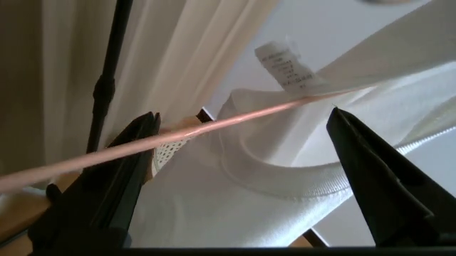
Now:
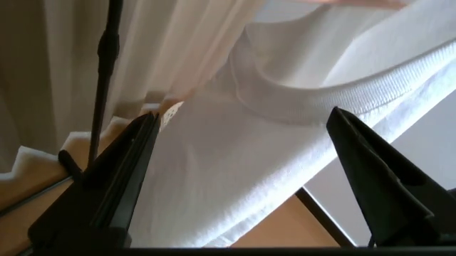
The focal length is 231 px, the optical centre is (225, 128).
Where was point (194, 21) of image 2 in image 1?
[187, 56]
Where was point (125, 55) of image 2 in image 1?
[119, 90]
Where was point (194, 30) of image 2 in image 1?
[187, 64]
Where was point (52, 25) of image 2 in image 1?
[49, 67]
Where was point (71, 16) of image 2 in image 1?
[68, 57]
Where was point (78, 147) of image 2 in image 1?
[67, 180]
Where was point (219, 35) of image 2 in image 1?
[211, 67]
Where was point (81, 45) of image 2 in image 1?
[76, 82]
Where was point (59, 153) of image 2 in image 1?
[47, 187]
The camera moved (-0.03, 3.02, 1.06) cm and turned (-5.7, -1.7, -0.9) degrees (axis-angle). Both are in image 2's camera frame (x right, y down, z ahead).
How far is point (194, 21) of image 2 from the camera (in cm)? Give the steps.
Same point in image 1: (187, 56)
Lens distortion: small
With the camera's turn undone = (187, 56) rotated by (5.7, 1.7, 0.9) degrees = (194, 30)
Shift in y = 30 - 21 = 9 px, too small to triangulate
Depth ≈ 86.6 cm
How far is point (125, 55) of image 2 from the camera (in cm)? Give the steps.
Same point in image 1: (119, 90)
Lens distortion: small
With the camera's turn undone = (119, 90) rotated by (5.7, 1.7, 0.9) degrees = (126, 65)
Shift in y = 65 - 55 = 10 px
Pixels from centre = 65 - 128 = -63 px
Depth = (focal length · move down - pixels from centre · move ahead) / shift = (231 · 3.02 - (-63) · 1.06) / 10 = (697.62 - (-66.78)) / 10 = 764.4 / 10 = 76.4 cm
